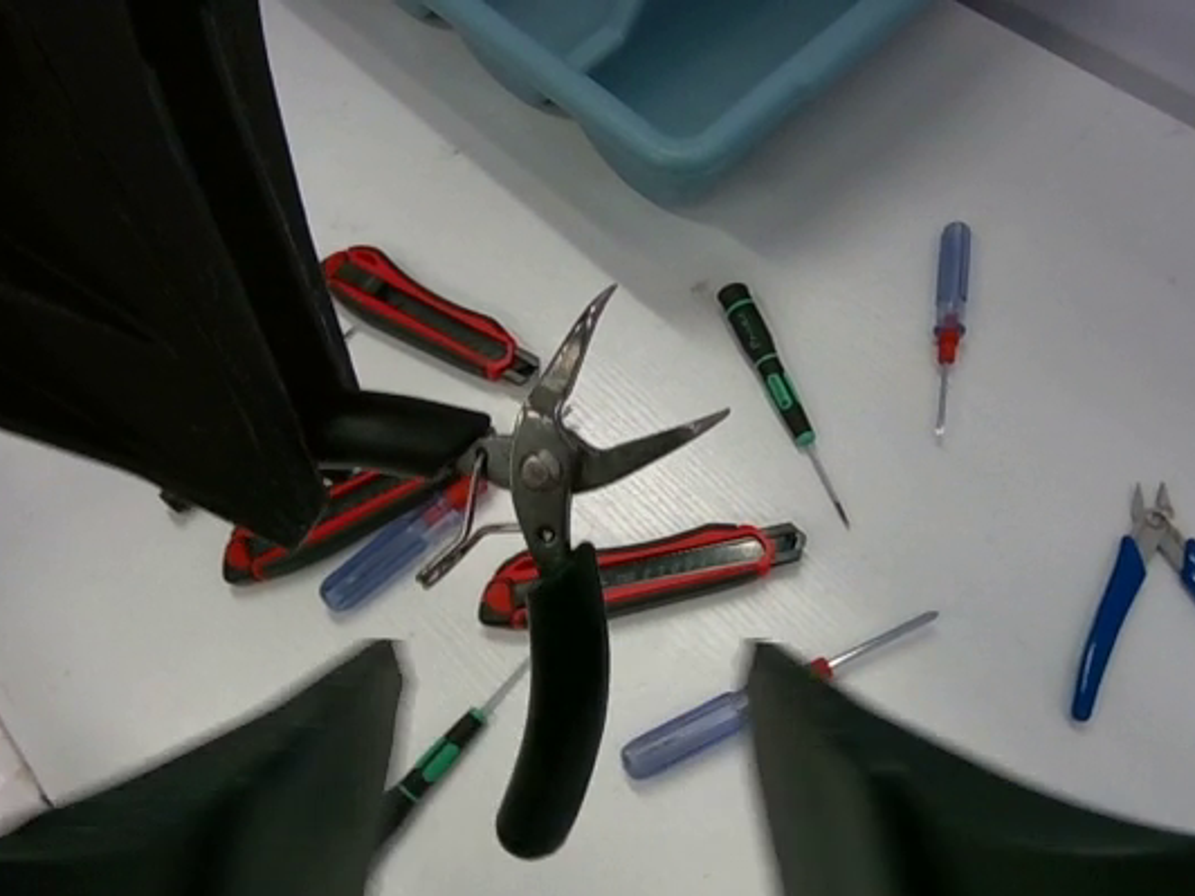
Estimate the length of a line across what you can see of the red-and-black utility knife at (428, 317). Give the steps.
True size ~ 3.2 cm
Edge pixels: (412, 345), (441, 297)
Apparent size = sqrt((441 - 412)**2 + (345 - 297)**2) = 56 px
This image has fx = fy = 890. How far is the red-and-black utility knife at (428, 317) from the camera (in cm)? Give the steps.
Distance from the camera = focal length * true size / apparent size = 890 * 3.2 / 56 = 50.9 cm
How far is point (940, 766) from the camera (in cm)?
8.9
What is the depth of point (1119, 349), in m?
0.443
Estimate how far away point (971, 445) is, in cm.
43.7
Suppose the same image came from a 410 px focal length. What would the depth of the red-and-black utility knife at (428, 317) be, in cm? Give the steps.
Distance from the camera = focal length * true size / apparent size = 410 * 3.2 / 56 = 23.4 cm
